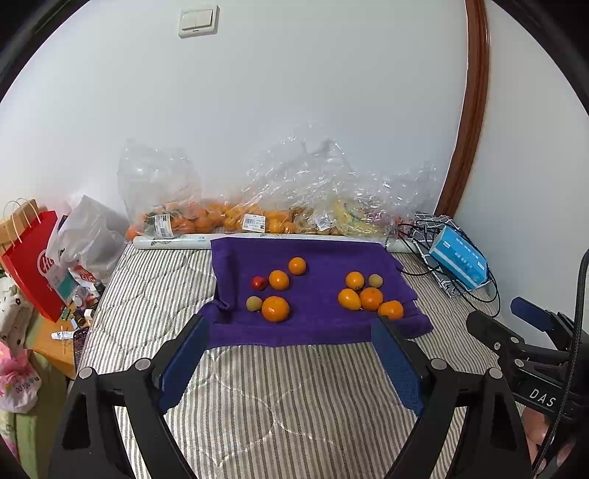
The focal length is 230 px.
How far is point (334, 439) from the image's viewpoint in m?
0.209

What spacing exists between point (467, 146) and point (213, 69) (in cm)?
75.8

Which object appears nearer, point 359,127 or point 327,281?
point 327,281

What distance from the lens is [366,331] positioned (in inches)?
12.35

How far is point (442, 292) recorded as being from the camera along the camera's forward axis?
42.3cm

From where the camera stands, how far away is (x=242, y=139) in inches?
18.63

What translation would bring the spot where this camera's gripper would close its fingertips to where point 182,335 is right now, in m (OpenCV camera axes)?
(-0.047, 0.000, -0.044)

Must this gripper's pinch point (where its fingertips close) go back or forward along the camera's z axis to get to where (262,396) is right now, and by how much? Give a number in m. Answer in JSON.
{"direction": "forward", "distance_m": 0.121}

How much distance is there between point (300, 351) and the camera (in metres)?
0.310

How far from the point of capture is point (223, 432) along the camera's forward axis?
0.670 ft

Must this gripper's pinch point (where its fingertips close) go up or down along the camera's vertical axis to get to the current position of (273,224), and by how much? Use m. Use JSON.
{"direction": "up", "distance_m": 0.106}

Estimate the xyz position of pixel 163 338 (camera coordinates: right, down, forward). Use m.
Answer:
(-0.197, 0.127, 0.294)

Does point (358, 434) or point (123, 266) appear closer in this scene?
point (358, 434)

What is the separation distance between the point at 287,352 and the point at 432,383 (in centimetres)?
26.8

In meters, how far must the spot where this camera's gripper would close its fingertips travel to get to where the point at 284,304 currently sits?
0.207

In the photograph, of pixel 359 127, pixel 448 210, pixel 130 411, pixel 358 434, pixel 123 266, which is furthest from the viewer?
pixel 448 210

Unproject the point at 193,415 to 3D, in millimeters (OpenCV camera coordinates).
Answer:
(-123, 201, 213)

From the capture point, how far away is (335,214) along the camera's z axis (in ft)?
1.649

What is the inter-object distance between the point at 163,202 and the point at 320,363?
0.409 meters

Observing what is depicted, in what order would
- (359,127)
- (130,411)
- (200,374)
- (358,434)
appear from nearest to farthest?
(130,411) < (358,434) < (200,374) < (359,127)

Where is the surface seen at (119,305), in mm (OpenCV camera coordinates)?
(-316, 91, 322)

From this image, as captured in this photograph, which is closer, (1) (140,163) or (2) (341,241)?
(1) (140,163)

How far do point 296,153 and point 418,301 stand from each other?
15.66 inches

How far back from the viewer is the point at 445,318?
1.200ft

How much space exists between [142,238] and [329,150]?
1.615ft

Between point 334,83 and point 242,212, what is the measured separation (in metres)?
0.386

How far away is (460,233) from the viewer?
1.914 feet
